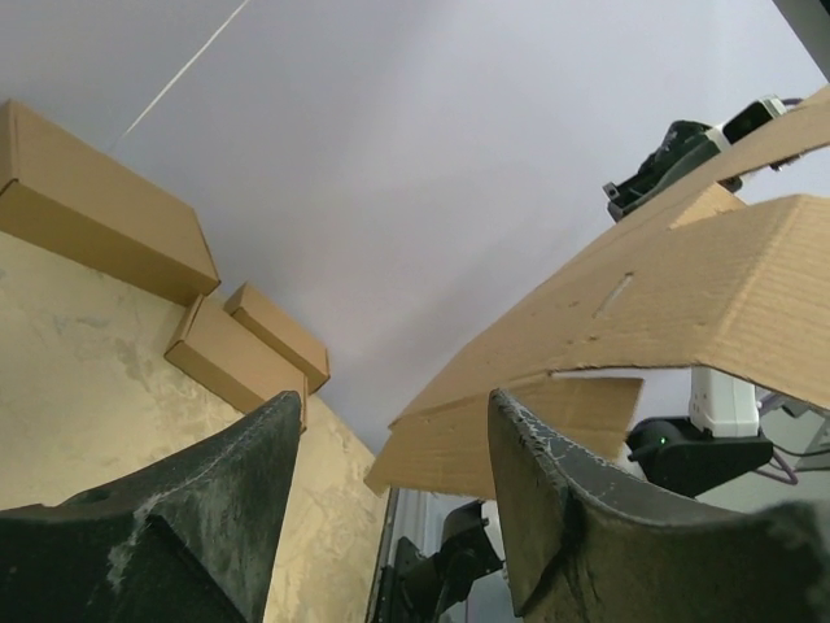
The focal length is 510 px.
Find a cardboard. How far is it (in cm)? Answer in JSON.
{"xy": [70, 200], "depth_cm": 54.7}
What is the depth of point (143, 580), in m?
0.060
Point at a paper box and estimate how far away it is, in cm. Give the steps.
Location: (249, 305)
Edge pixels: (237, 290), (327, 378)
Size in the image = √((327 − 237)² + (378 − 290)²) = 126 px
Actual size ≈ 19.5 cm
Distance from the camera = focal length × actual size / size in the image = 510 × 19.5 / 126 = 78.9 cm
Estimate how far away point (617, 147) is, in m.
0.809
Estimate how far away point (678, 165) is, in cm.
43.4
